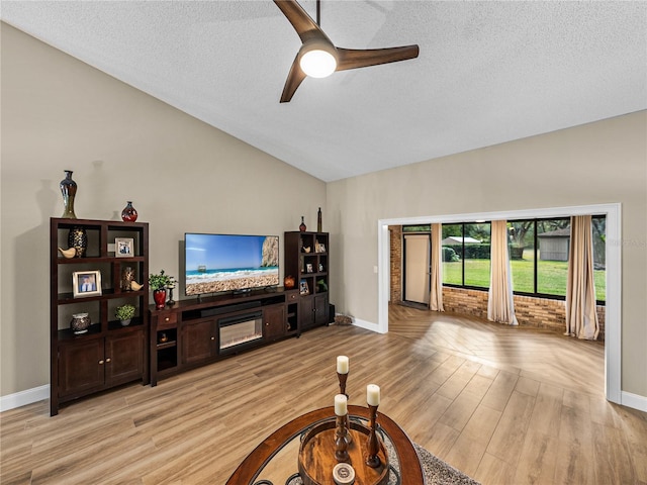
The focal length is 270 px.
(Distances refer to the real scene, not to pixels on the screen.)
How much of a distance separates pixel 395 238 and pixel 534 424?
4876mm

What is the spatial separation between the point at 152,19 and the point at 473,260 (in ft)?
20.8

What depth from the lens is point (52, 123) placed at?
9.02 feet

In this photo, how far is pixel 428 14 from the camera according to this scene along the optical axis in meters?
1.85

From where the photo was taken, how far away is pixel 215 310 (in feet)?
11.3

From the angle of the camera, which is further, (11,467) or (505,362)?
(505,362)

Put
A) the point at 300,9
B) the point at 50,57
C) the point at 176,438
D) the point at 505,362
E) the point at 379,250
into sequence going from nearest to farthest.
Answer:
the point at 300,9, the point at 176,438, the point at 50,57, the point at 505,362, the point at 379,250

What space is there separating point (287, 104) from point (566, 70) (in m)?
2.56

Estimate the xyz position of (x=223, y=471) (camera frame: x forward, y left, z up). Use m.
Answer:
(1.83, 0.67, -1.54)

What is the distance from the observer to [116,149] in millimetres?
3135

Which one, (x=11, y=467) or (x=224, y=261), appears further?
(x=224, y=261)

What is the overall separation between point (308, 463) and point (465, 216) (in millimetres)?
3437

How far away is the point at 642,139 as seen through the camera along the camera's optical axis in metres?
2.53

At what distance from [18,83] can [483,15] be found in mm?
4040

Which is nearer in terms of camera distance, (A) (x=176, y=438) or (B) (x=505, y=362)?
(A) (x=176, y=438)

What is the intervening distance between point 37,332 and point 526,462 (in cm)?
438

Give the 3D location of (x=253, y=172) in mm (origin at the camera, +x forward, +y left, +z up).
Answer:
(4422, 1147, 1147)

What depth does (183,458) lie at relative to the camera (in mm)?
1941

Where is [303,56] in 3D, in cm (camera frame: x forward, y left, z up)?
(146, 11, 101)

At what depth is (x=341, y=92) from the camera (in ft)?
9.15

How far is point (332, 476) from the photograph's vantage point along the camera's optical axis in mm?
1264

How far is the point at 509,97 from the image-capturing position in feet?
8.30

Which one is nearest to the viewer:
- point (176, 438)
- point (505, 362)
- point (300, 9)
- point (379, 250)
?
point (300, 9)
